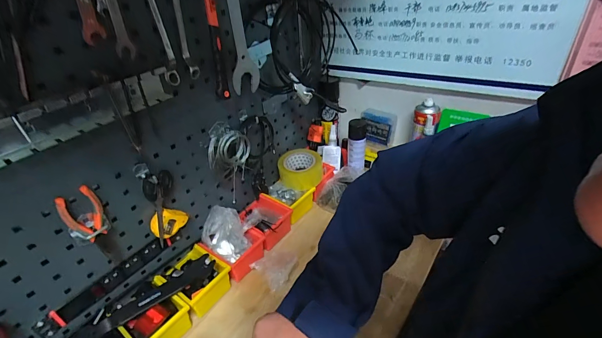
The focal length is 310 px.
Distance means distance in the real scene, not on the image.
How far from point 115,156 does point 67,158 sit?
0.243 feet

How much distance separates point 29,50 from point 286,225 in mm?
619

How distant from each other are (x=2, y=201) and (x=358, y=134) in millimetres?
781

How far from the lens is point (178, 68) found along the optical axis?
55.8cm

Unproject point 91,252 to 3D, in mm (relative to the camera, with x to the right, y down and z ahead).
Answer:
(-370, 147, 556)

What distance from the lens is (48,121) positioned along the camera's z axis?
18.02 inches

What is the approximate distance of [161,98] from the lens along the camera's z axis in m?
0.560

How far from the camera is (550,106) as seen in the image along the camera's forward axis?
0.245 m

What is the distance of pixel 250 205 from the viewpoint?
0.865 meters

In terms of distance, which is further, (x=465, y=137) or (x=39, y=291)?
(x=39, y=291)

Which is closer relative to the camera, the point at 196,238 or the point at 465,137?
the point at 465,137

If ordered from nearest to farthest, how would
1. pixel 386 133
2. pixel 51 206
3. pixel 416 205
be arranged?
pixel 416 205 → pixel 51 206 → pixel 386 133

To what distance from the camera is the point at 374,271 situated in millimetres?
398

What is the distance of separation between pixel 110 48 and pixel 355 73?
61.8 centimetres

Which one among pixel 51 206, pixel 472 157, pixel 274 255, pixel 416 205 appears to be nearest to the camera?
pixel 472 157

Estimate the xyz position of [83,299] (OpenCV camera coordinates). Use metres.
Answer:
(-0.394, 0.237, 0.571)

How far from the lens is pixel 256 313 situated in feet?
2.156

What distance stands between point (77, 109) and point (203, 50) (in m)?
0.232

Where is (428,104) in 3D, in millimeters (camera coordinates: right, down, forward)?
(320, -163, 792)

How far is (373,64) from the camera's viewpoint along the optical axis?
2.758 feet

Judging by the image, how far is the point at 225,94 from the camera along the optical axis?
2.101ft

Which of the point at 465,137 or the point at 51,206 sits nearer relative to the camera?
the point at 465,137

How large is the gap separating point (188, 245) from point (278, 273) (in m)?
0.229
